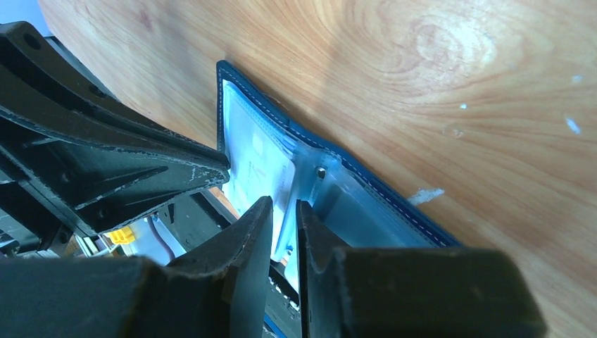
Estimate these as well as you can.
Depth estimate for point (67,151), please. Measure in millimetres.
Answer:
Roughly 146 mm from the viewpoint.
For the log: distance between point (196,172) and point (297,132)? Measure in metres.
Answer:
Best guess: 0.070 m.
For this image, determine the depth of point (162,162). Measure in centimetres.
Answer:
Approximately 16.2 cm.
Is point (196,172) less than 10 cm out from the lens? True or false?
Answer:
False
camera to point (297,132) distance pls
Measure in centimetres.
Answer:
13.5 cm from the camera.
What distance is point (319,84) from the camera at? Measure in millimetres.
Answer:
122 mm from the camera.
